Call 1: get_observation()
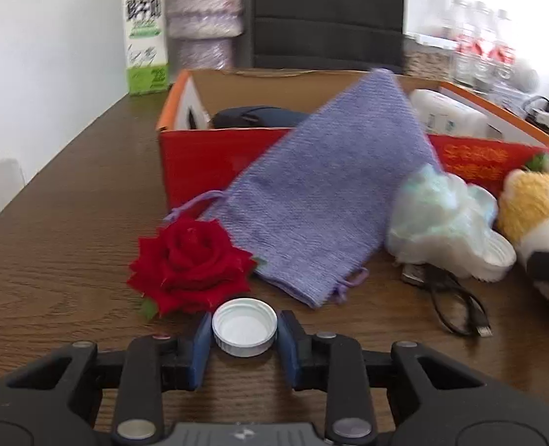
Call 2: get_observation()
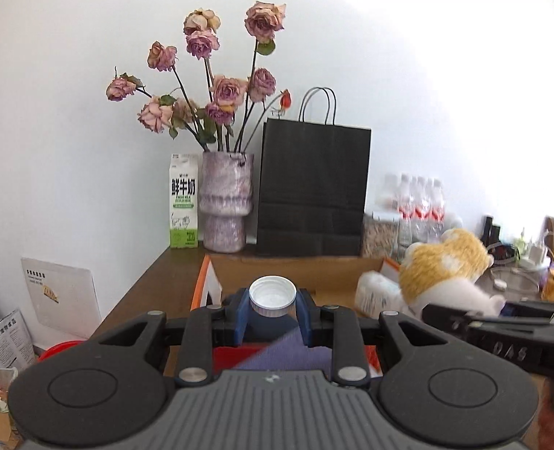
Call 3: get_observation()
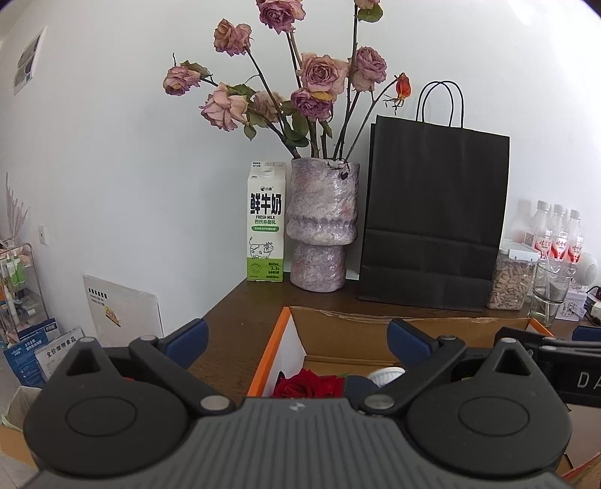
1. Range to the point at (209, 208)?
Roughly 0.661 m.
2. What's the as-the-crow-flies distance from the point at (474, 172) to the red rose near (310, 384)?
Around 0.437 m.
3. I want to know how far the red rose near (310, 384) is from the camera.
Somewhere near 0.177 m.
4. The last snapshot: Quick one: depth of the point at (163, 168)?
About 0.665 m.
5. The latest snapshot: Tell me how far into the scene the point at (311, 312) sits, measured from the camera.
Its depth is about 0.307 m.
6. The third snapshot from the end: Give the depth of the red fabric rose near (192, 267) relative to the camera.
Estimated at 0.171 m.
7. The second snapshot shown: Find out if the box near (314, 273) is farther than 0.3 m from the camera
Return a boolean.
true
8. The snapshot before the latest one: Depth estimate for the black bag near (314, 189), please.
Roughly 0.635 m from the viewpoint.
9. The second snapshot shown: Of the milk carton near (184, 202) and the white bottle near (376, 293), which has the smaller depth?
The white bottle is nearer the lens.
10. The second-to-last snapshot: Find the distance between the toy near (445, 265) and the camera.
0.198 m, roughly.
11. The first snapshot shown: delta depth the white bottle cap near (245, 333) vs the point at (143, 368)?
The white bottle cap near (245, 333) is 0.079 m farther back.
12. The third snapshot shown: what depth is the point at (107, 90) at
I'd estimate 0.644 m.
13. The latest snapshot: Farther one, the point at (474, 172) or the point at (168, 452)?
Farther: the point at (474, 172)
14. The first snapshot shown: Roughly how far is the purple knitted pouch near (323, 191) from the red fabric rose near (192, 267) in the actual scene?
About 0.091 m, straight-line.
